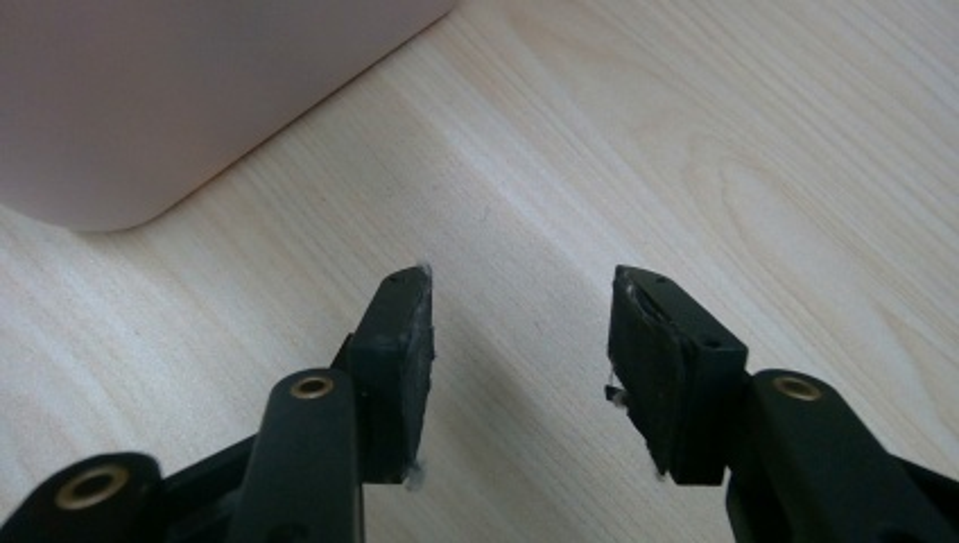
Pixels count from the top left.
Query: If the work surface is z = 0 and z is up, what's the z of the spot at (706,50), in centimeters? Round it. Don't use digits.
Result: Zero centimetres.
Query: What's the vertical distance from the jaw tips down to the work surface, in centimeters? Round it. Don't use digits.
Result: Three centimetres.
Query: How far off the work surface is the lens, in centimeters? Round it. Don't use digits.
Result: Thirteen centimetres.
